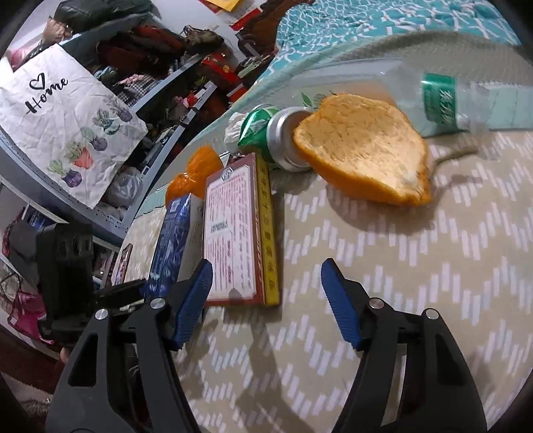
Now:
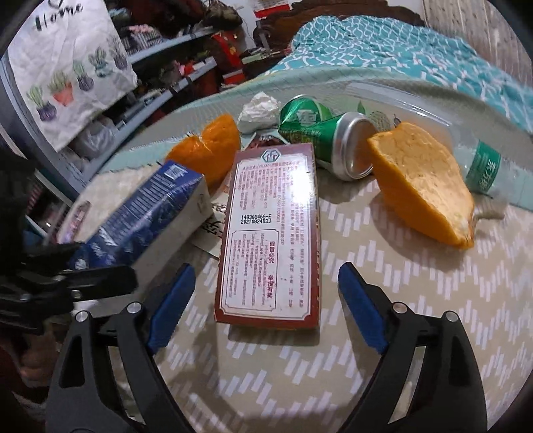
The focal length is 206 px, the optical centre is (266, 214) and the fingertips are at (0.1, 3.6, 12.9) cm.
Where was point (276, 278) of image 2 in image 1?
[232, 267]
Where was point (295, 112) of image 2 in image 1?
[249, 126]
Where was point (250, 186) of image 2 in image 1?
[215, 202]
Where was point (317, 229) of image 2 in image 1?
[258, 223]
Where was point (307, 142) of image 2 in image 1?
[252, 152]
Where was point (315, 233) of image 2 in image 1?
[255, 227]
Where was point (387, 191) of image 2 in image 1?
[319, 172]
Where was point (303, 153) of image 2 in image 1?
[247, 164]
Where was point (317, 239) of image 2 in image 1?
[258, 231]
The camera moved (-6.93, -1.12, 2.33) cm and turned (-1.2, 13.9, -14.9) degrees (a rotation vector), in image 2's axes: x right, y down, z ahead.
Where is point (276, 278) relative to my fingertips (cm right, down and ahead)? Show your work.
Same point in image 1: (232, 267)
Lens distortion: small
Without the rotation = (232, 267) rotated by (1.2, -13.9, 14.9) degrees = (165, 248)
Parallax in x = 165 - 276 = -111 px
Pixels from centre = 165 - 266 = -101 px
Depth = (focal length · move right - pixels from centre · move ahead) / parallax = (206 · (-6.93) - (-101) · 2.33) / (-111) = (-1427.58 - (-235.33)) / (-111) = -1192.25 / (-111) = 10.7 cm
Right of the camera = (x - centre x) · depth / focal length = (276 - 266) · 10.7 / 206 = 0.5 cm
Down from the camera = (y - centre y) · depth / focal length = (278 - 214) · 10.7 / 206 = 3.3 cm
Offset = (right, down, depth) - fingertips = (0.5, 3.3, 10.7) - (0.1, 3.6, 12.9) = (0.4, -0.3, -2.2) cm
Would closing now pinch that exact spot? yes
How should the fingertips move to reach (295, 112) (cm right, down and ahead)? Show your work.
Same point in image 1: (249, 126)
Lens distortion: small
Without the rotation = (249, 126) rotated by (1.2, -13.9, 14.9) degrees = (222, 109)
Parallax in x = 222 - 295 = -73 px
Pixels from centre = 222 - 266 = -44 px
Depth = (focal length · move right - pixels from centre · move ahead) / parallax = (206 · (-6.93) - (-44) · 2.33) / (-73) = (-1427.58 - (-102.52)) / (-73) = -1325.06 / (-73) = 18.2 cm
Right of the camera ≈ 2.8 cm
Down from the camera ≈ -10.0 cm
Offset = (right, down, depth) - fingertips = (2.8, -10.0, 18.2) - (0.1, 3.6, 12.9) = (2.7, -13.6, 5.3) cm
Would closing now pinch that exact spot? no
